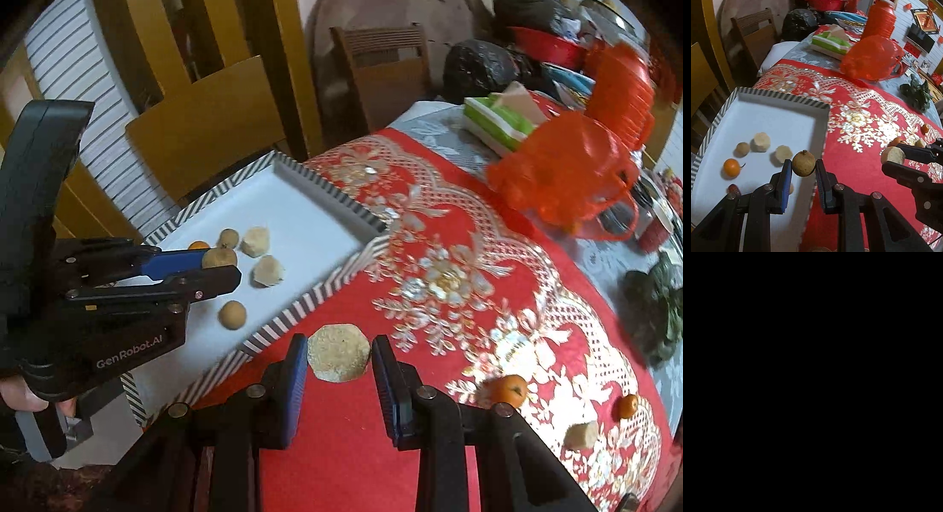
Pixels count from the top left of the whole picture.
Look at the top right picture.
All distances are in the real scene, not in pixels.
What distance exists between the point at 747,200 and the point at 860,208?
0.242ft

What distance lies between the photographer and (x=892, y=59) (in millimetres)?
277

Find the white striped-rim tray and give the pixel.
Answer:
(772, 124)

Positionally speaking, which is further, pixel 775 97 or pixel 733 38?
pixel 733 38

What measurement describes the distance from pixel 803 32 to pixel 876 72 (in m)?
0.70

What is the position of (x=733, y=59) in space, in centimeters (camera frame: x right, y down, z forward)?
(-51.8, -43.6, 57.1)

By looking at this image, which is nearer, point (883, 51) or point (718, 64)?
point (883, 51)

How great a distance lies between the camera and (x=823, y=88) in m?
0.33

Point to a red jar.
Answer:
(881, 19)

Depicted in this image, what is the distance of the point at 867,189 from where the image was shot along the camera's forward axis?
0.21 metres

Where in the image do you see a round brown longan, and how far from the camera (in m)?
(804,164), 0.107 m

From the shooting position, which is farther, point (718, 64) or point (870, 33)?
point (718, 64)

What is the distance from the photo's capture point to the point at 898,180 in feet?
0.32

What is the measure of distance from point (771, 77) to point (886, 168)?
1.150 feet

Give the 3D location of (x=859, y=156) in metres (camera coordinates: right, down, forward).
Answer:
(0.090, 0.063, 0.245)

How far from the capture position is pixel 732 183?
0.16 meters

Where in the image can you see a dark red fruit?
[733, 189]

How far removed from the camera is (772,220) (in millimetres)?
154

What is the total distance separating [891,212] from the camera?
0.05m

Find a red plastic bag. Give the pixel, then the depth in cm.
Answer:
[871, 57], 31.5 cm

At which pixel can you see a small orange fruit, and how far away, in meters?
(732,167), 0.162 meters

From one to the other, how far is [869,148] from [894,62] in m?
0.28

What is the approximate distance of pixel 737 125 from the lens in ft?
0.76
